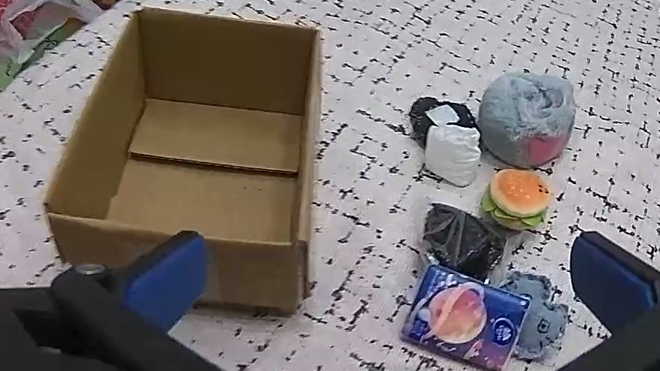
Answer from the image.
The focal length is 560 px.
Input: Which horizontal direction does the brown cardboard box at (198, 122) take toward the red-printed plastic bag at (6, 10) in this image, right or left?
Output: left
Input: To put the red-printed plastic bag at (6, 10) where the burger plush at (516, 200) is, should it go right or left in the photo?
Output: right
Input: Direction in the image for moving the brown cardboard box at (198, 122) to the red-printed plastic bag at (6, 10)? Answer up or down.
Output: up
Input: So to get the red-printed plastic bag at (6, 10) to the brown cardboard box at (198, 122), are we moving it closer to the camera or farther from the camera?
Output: closer
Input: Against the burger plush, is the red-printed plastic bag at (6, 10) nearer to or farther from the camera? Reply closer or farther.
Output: farther
